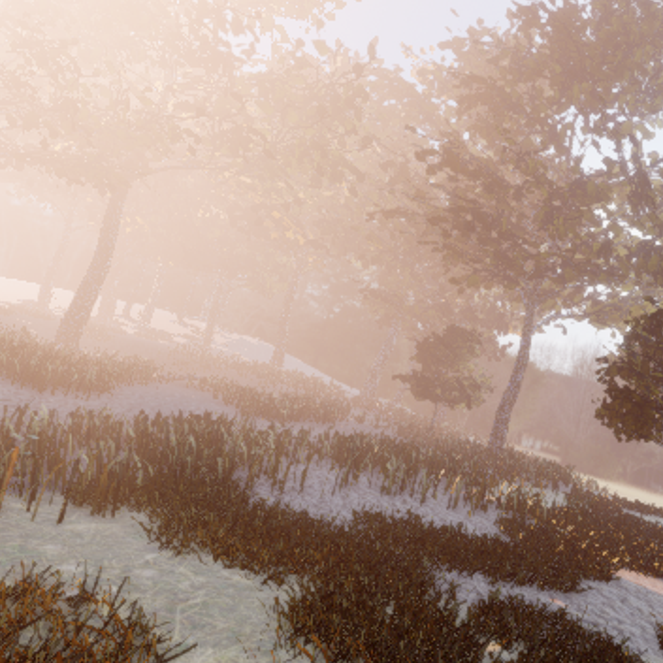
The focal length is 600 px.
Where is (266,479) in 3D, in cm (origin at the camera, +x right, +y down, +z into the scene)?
(-161, 400, 1683)

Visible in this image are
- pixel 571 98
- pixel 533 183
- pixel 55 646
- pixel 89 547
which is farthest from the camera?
pixel 571 98

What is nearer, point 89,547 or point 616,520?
point 89,547

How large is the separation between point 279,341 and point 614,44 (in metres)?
43.3

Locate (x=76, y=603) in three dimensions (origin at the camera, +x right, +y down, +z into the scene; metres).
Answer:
(-2.90, 3.20, 7.69)

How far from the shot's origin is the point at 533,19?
29.5m

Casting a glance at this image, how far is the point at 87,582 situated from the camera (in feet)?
27.9

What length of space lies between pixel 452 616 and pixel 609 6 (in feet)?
105

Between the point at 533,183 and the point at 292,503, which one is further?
the point at 533,183

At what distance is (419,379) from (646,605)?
2571cm

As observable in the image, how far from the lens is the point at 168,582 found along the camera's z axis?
29.4 ft

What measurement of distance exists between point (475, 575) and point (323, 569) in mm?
3645

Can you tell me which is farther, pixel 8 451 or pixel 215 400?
pixel 215 400

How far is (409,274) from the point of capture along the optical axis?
175 ft

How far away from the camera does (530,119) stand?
3125 cm

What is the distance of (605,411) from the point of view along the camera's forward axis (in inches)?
692

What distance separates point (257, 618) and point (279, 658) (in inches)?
55.1

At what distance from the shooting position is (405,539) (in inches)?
502

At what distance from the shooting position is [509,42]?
47.7 meters

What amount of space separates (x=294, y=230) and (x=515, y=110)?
28.5 m

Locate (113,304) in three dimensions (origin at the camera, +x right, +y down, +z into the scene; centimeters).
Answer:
(-2214, -288, 6880)

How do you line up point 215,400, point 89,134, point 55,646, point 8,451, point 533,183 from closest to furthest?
point 55,646
point 8,451
point 533,183
point 89,134
point 215,400

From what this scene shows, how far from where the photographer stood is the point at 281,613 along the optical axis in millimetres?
8002
